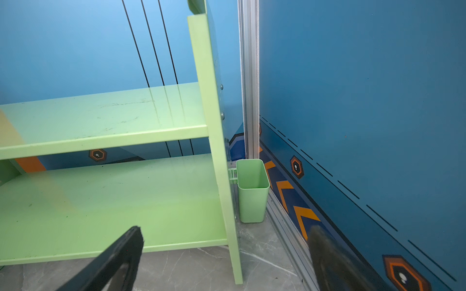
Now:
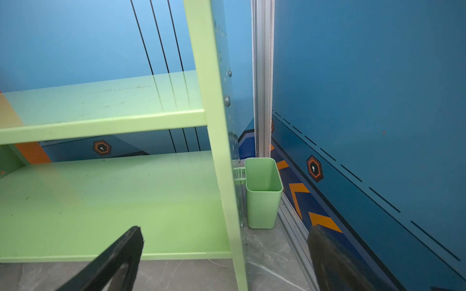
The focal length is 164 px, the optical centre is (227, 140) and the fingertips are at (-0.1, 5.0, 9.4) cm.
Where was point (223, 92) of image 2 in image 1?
[220, 109]
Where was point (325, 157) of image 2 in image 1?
[304, 157]
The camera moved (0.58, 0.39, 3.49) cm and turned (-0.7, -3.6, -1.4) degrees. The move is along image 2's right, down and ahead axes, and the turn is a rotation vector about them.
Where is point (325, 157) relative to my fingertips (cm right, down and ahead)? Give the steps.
Same point in image 1: (304, 157)
Lens distortion: small
Corrected for the turn = (304, 157) rotated by (0.7, 3.6, 1.4) degrees = (316, 158)
Shift in x = 316 - 325 = -9 px, too small to triangulate
Depth ≈ 26.7 cm
Right of the camera ≈ 16.0 cm
Down from the camera ≈ 2.5 cm
Offset = (right, down, depth) - fingertips = (16.0, 2.5, 26.7) - (-0.1, 5.0, 9.4) = (16.1, -2.5, 17.3) cm
Between the fingers? no
